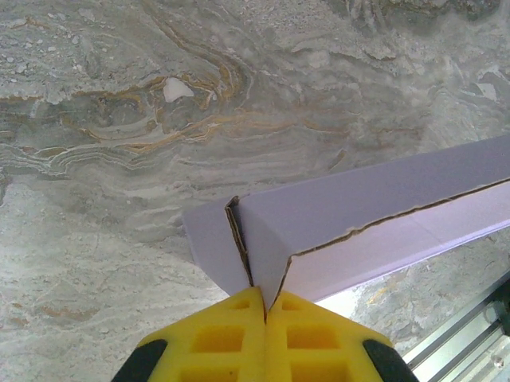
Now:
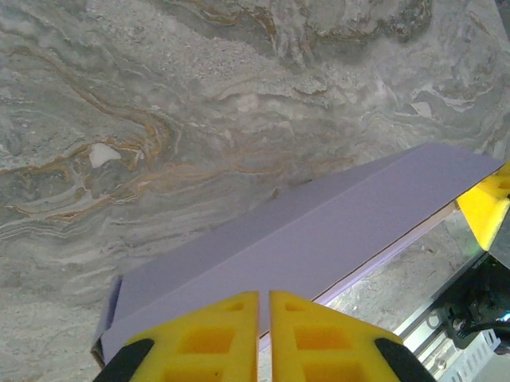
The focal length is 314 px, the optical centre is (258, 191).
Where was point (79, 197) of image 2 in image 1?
[150, 130]
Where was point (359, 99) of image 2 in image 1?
[427, 72]
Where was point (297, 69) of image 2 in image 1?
[368, 33]
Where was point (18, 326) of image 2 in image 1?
[80, 255]
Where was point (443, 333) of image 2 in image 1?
[499, 329]
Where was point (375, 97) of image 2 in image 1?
[442, 72]
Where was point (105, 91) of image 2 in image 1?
[184, 27]
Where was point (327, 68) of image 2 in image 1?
[397, 36]
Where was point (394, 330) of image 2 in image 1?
[448, 320]
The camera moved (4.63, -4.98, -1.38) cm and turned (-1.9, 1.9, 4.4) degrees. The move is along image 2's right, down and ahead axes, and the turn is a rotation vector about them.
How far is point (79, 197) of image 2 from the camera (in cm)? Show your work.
Same point in image 1: (150, 130)
Lens distortion: small
Without the rotation = (150, 130) rotated by (1.9, -1.9, -4.4) degrees = (133, 127)
Disparity in y = 127 - 197 = -70 px
Pixels from centre = 127 - 191 = -64 px
Depth = (focal length * move down - pixels from centre * move ahead) / disparity = (314 * (-4.98) - (-64) * (-1.38)) / (-70) = (-1563.72 - 88.32) / (-70) = -1652.04 / (-70) = 23.6 cm
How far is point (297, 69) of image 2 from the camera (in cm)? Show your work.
Same point in image 1: (368, 33)
Lens distortion: small
Without the rotation = (368, 33) rotated by (1.9, -1.9, -4.4) degrees = (345, 14)
Disparity in y = 14 - 69 = -55 px
Pixels from centre = 14 - 191 = -177 px
Depth = (focal length * move down - pixels from centre * move ahead) / disparity = (314 * (-4.98) - (-177) * (-1.38)) / (-55) = (-1563.72 - 244.26) / (-55) = -1807.98 / (-55) = 32.9 cm
